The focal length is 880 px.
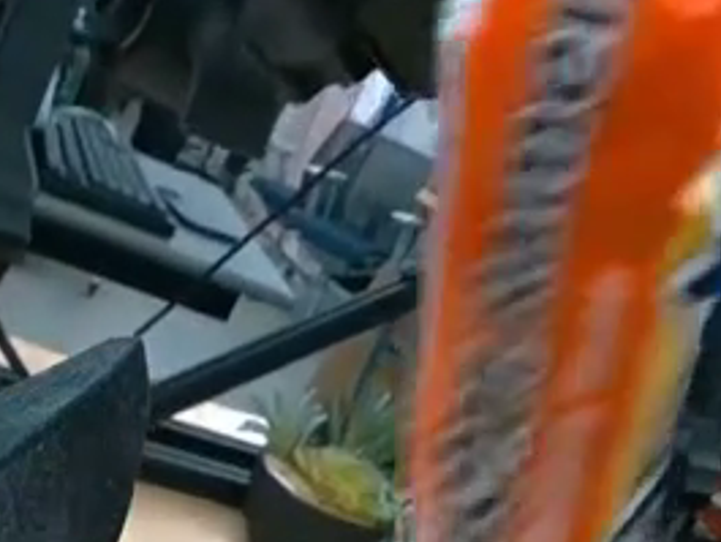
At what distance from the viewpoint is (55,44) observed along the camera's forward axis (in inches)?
20.55

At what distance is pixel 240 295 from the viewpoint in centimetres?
100.4

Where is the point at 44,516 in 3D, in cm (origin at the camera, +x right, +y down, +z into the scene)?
(-2.9, 2.3, 8.3)

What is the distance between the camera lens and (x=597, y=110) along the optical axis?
106mm

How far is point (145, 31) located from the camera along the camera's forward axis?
0.338 m

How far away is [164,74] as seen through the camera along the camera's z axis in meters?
0.346

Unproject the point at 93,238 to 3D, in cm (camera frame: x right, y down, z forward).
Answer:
(-27.7, -3.5, 92.6)

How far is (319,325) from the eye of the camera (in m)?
0.613

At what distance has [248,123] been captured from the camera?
323mm

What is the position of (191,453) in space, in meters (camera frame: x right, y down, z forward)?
(-0.118, 0.128, 0.631)

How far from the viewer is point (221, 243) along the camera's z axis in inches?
42.91

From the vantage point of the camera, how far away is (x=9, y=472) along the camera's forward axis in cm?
7.7
